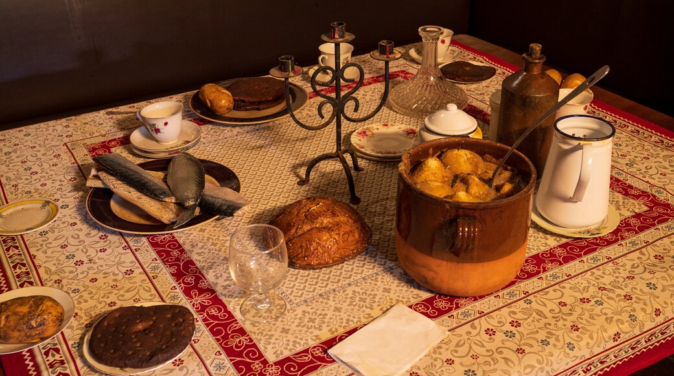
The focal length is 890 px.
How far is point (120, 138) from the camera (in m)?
1.81
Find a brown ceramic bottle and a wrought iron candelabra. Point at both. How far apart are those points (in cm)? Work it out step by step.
Brown ceramic bottle: pixel (528, 107), depth ≈ 154.1 cm
Wrought iron candelabra: pixel (338, 98), depth ≈ 157.6 cm
Gap in the image plane ≈ 32.8 cm
Depth gap = 157.6 - 154.1 = 3.5 cm
Straight-line distance = sqrt(gap in the image plane^2 + depth gap^2) = sqrt(32.8^2 + 3.5^2) = 33.0 cm
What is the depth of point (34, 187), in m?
1.64
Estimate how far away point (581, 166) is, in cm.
138.3
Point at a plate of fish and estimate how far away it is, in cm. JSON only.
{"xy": [155, 198], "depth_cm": 148.7}
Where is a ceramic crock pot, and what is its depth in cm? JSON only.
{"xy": [461, 226], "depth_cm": 125.9}
